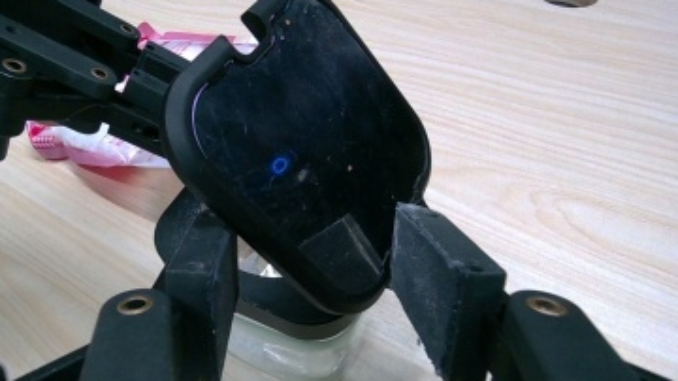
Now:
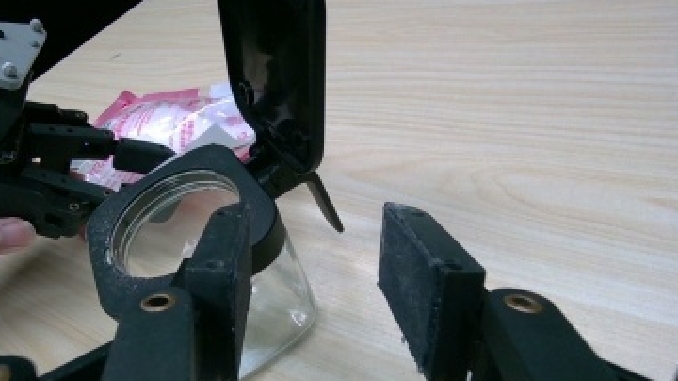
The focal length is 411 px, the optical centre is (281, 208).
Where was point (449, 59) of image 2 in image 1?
[506, 62]
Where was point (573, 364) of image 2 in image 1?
on the gripper
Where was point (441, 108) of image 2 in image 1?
[499, 115]
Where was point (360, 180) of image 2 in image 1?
hidden
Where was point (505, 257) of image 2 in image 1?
[565, 288]
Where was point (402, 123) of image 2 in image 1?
[457, 123]
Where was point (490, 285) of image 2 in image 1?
hidden
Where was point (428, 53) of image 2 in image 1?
[484, 51]
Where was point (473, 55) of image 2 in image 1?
[532, 64]
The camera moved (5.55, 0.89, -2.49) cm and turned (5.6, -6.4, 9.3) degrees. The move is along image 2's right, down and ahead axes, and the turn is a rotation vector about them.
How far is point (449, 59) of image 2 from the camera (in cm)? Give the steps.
Same point in image 1: (506, 62)
Lens distortion: small
With the camera's turn undone = (506, 62) rotated by (-5.6, 6.4, -9.3) degrees = (535, 59)
Parallax in x = 535 - 449 = 86 px
Pixels from centre = 535 - 281 = 254 px
Depth = (focal length * move right - pixels from centre * move ahead) / parallax = (411 * 5.55 - 254 * (-2.49)) / 86 = (2281.05 - (-632.46)) / 86 = 2913.51 / 86 = 33.9 cm
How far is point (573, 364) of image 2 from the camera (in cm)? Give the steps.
Same point in image 1: it moves with the camera, so can't triangulate
Depth by eye: about 5.5 cm
